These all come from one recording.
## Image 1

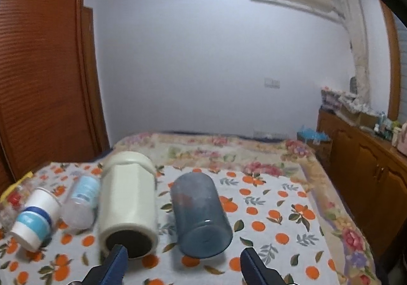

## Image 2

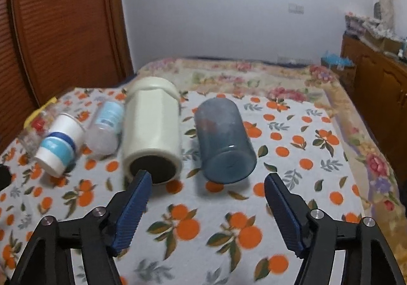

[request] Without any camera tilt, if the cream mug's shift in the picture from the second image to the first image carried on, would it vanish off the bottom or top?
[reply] Bottom.
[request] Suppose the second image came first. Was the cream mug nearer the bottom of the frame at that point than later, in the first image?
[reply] No.
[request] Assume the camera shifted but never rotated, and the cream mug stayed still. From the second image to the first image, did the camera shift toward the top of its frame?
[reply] Yes.
